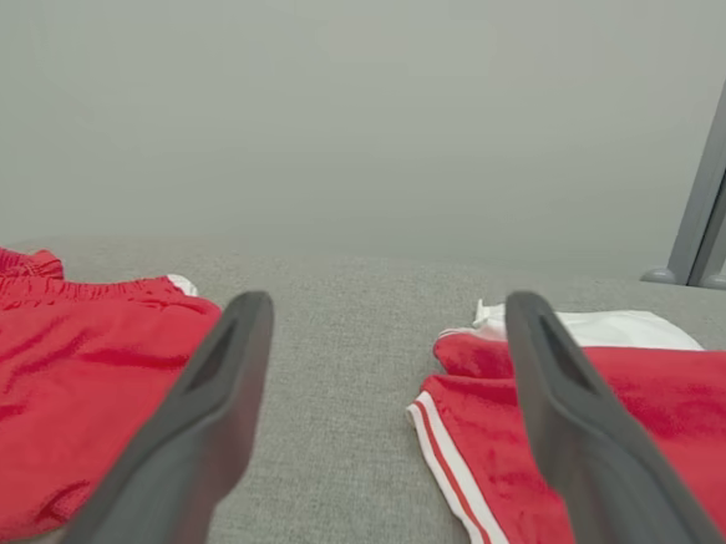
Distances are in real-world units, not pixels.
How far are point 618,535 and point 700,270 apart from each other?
738 millimetres

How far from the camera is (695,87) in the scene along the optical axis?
0.60m

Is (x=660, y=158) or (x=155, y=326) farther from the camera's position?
(x=660, y=158)

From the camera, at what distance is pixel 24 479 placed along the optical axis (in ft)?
0.73

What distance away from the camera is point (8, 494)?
0.21m

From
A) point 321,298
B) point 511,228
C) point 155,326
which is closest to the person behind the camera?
point 155,326

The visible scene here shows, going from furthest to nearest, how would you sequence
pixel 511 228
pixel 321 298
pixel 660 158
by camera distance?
pixel 511 228
pixel 660 158
pixel 321 298

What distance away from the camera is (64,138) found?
29.59 inches

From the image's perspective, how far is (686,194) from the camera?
649mm

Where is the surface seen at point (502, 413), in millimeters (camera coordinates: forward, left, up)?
(261, -61, -62)

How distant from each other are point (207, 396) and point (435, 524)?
0.17 m

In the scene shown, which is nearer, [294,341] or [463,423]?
[463,423]

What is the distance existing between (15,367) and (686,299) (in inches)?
15.27

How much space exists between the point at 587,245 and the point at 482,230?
124 millimetres

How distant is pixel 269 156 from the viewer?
2.345 ft

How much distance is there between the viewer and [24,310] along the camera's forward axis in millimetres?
294

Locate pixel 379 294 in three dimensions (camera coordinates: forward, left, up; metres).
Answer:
(0.379, -0.011, -0.015)

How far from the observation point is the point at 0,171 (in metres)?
0.79

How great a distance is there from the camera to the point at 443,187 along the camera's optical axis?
0.69 metres

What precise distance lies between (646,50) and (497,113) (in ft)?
0.53

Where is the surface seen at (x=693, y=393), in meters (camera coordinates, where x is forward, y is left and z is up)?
(0.256, -0.145, -0.054)

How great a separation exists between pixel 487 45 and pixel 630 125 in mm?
174

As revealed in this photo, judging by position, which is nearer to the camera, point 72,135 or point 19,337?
point 19,337
